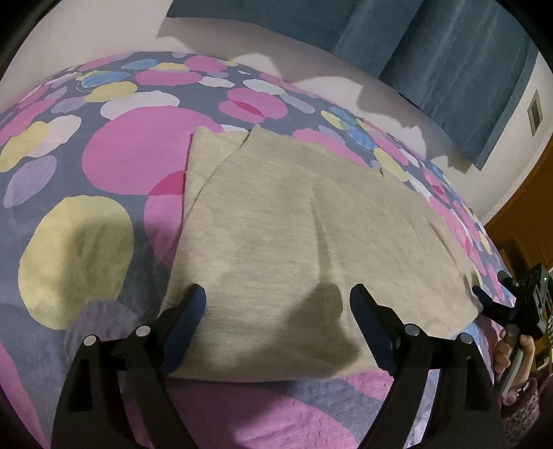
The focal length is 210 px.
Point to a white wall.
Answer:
(103, 27)

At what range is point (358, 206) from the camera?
0.23m

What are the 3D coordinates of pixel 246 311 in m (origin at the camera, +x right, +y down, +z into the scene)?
(-0.017, 0.043, 0.107)

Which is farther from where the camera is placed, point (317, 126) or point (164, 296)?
point (317, 126)

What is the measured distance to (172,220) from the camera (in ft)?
0.43

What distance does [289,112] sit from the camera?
0.36 metres

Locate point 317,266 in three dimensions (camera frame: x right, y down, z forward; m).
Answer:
(0.028, 0.025, 0.148)

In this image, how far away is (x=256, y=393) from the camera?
8.0cm

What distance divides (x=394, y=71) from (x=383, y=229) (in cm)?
61.0

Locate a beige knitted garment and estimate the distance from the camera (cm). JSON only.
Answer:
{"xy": [311, 241], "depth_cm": 16.2}

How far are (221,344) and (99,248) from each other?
93 millimetres

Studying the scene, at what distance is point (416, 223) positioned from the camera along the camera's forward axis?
10.52 inches

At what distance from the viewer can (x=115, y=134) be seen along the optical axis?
0.525 ft

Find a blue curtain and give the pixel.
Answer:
(449, 51)

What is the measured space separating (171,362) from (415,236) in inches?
11.45

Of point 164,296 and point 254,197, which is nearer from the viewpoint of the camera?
point 164,296

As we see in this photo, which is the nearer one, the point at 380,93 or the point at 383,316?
the point at 383,316

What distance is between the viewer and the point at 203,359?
8.2 centimetres

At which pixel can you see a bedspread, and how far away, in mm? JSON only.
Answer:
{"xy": [103, 165], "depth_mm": 132}

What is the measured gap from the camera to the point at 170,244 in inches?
4.71

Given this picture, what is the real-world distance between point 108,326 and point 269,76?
2.202ft
